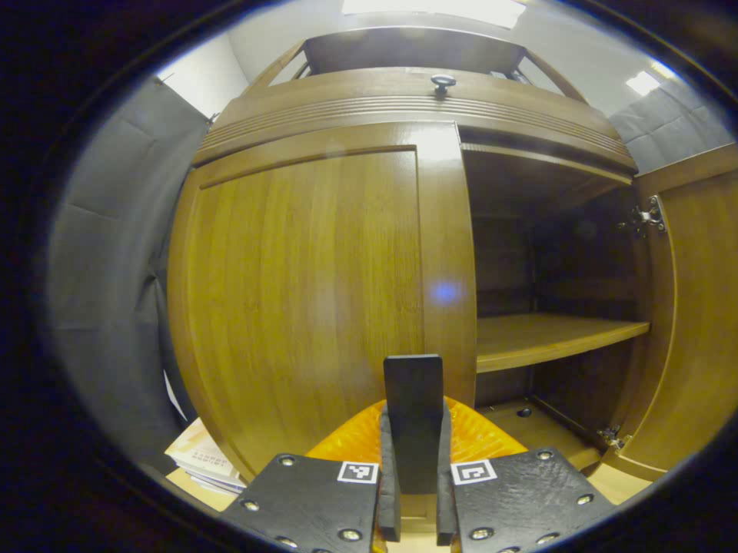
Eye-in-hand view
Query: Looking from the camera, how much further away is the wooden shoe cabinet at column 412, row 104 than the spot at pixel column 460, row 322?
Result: 1.2 inches
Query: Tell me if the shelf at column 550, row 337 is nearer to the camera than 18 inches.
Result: Yes
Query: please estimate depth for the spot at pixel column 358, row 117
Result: 7.8 inches
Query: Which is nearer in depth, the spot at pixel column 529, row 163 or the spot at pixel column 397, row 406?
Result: The spot at pixel column 397, row 406
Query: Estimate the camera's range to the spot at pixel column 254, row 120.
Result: 8.3 inches
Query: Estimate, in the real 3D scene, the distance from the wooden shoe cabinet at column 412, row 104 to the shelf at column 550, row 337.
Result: 13.1 inches
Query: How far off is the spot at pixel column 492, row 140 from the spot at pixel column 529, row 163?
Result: 2.2 inches
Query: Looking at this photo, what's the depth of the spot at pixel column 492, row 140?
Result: 7.7 inches
